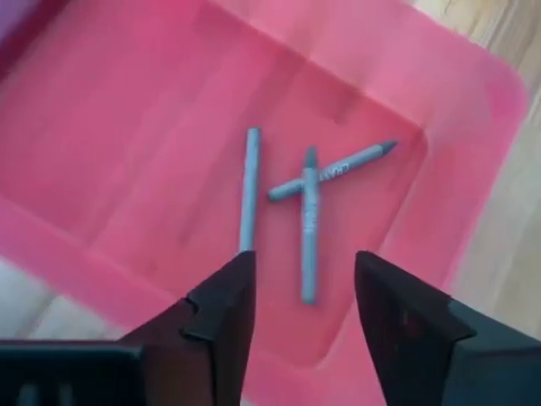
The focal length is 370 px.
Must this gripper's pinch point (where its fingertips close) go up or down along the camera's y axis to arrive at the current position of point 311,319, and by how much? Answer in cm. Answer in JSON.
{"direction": "down", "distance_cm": 4.7}

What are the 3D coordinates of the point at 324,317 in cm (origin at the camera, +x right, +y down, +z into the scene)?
(3.1, 6.6, 21.0)

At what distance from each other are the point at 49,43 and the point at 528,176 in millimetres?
316

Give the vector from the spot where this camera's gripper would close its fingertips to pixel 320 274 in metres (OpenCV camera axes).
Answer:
(0.017, 0.022, 0.105)

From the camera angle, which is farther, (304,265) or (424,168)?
(424,168)

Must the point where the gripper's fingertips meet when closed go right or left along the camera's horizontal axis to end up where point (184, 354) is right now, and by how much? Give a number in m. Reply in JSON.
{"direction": "left", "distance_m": 0.023}

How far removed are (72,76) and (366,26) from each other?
17.2 centimetres

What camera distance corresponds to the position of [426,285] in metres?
0.082

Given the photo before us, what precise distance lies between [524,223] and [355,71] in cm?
14.8

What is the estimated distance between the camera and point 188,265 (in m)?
0.207

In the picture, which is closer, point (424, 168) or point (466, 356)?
point (466, 356)

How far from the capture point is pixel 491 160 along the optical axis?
171 millimetres

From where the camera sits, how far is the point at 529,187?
0.237 m

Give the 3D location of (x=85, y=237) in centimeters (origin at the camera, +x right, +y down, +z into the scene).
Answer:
(-10.3, 1.9, 20.4)

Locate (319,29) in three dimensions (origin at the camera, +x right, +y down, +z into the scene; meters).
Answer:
(0.031, -0.108, 0.228)

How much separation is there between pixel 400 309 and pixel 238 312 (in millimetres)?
34

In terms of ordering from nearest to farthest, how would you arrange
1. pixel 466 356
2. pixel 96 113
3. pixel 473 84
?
pixel 466 356 < pixel 473 84 < pixel 96 113

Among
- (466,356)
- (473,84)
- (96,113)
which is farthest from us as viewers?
(96,113)

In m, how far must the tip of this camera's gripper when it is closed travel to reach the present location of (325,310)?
0.112

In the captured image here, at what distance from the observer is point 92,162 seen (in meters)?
0.212

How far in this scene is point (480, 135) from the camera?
0.188m

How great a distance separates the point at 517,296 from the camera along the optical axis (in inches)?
8.80

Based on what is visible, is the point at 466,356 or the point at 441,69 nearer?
the point at 466,356

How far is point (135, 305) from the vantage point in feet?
0.658

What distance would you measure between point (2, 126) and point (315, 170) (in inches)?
7.13

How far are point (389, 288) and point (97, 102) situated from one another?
204 millimetres

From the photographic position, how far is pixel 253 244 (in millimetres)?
213
